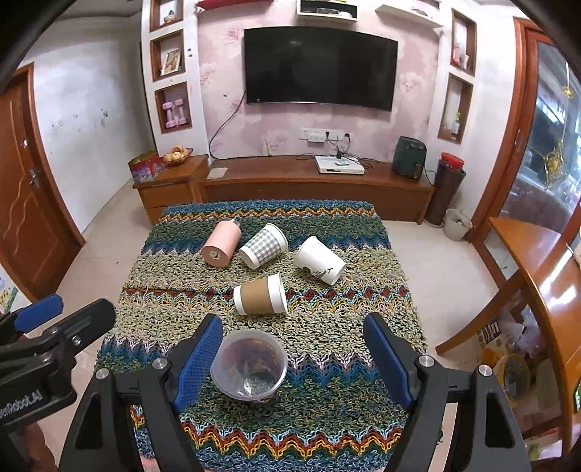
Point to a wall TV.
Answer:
[320,69]

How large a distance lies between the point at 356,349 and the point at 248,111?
65.99 inches

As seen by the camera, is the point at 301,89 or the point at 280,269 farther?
the point at 301,89

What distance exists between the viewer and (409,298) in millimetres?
417

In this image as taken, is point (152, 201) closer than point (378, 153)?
Yes

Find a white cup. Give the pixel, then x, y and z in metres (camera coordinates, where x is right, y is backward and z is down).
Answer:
(319, 260), at (0.047, -0.417, 0.007)

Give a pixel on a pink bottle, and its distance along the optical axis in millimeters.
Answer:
[221, 243], 446 millimeters

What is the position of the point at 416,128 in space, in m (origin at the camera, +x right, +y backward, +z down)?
(1.014, -1.429, -1.060)

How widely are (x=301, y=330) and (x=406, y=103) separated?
183.2 cm

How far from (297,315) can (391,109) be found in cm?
168.9

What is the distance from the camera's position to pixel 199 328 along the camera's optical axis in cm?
9.7

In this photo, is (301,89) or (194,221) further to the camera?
(301,89)

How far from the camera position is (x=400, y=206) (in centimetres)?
155.2

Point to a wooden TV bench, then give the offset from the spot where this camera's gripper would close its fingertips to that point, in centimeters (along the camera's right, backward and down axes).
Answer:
[316, 181], offset (14.3, -127.3, -52.6)

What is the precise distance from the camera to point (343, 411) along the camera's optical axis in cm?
27.6

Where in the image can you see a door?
(25, 196)

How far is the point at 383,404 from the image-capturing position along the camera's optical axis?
27.8 cm

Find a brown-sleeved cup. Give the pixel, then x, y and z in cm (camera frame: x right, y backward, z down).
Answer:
(260, 294), at (-5.5, -36.1, 6.2)

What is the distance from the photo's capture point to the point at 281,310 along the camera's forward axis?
1.198 ft

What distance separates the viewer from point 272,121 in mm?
1461

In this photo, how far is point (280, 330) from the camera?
0.375 metres

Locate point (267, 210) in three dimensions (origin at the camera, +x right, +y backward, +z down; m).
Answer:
(-0.074, -0.625, -0.132)

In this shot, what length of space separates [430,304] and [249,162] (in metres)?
1.594
